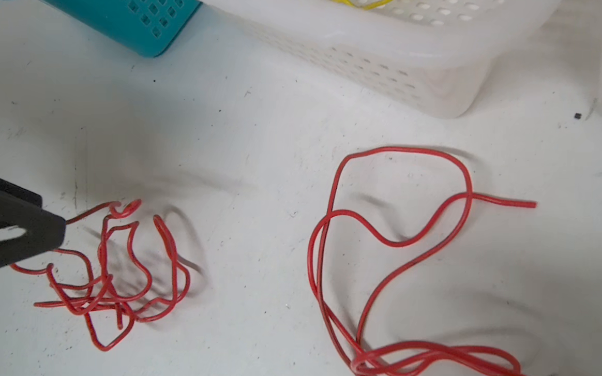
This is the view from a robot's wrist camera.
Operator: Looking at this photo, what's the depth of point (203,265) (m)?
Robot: Its depth is about 0.242m.
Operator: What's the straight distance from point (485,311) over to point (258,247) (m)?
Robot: I'd say 0.138m.
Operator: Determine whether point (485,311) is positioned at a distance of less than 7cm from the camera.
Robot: no
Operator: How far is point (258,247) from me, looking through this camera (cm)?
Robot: 22.9cm or so.
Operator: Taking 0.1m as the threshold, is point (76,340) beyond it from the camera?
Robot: yes
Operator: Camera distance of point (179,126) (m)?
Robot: The camera is 0.299m from point (179,126).
